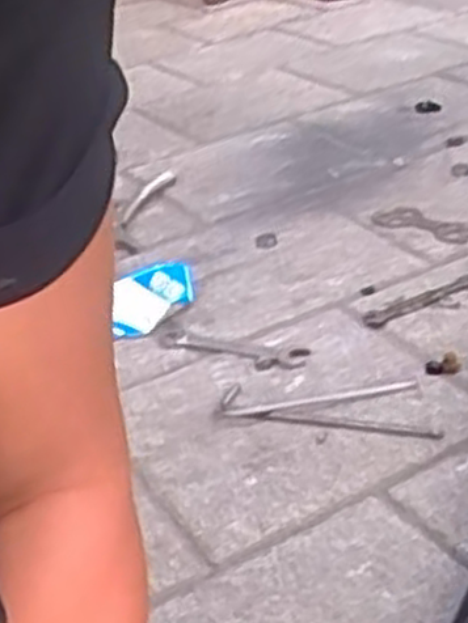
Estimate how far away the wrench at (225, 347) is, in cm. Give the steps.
Opposite edges: (158, 341), (305, 362)
Physical size across the view ≈ 12.9 cm
Apparent size = √((305 − 158)² + (362 − 341)²) = 148 px
Focal length ≈ 1020 px
Distance = focal length × physical size / apparent size = 1020 × 12.9 / 148 = 88.9 cm
